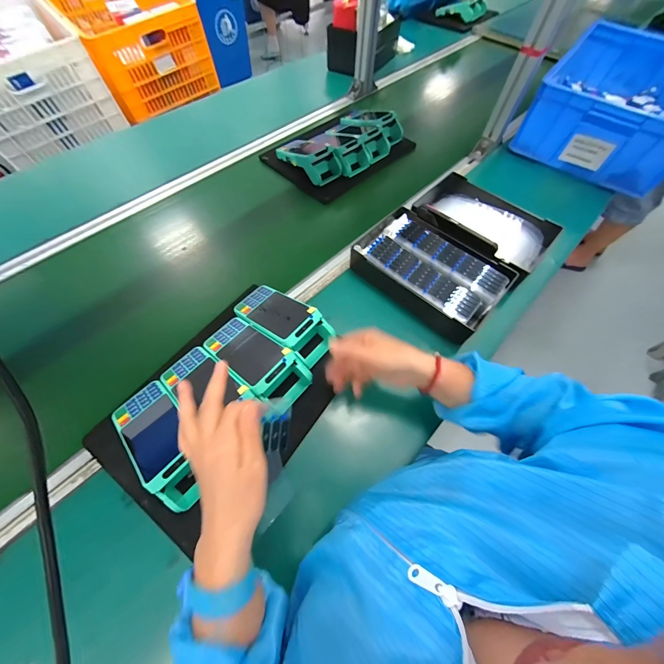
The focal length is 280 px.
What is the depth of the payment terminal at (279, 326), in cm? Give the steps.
Opposite edges: (247, 294), (326, 353)
True size ≈ 15.7 cm
Size in the image = √((326 - 247)² + (353 - 294)²) = 99 px
Depth = focal length × true size / size in the image = 280 × 15.7 / 99 = 44.4 cm
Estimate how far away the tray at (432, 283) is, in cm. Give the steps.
Opposite edges: (370, 230), (486, 316)
True size ≈ 26.5 cm
Size in the image = √((486 - 370)² + (316 - 230)²) = 144 px
Depth = focal length × true size / size in the image = 280 × 26.5 / 144 = 51.5 cm
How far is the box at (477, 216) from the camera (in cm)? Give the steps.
Opposite edges: (427, 191), (544, 252)
True size ≈ 26.6 cm
Size in the image = √((544 - 427)² + (252 - 191)²) = 132 px
Depth = focal length × true size / size in the image = 280 × 26.6 / 132 = 56.4 cm
